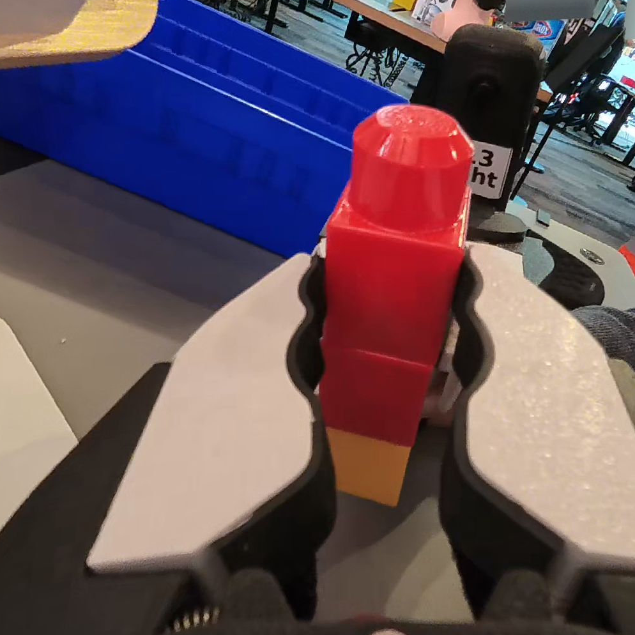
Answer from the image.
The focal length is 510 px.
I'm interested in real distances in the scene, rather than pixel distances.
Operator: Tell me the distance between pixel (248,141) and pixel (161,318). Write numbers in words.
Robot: Thirteen centimetres.
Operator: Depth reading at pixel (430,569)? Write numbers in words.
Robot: Twenty-three centimetres.
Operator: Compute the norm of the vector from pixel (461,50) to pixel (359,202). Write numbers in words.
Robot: Fifteen centimetres.
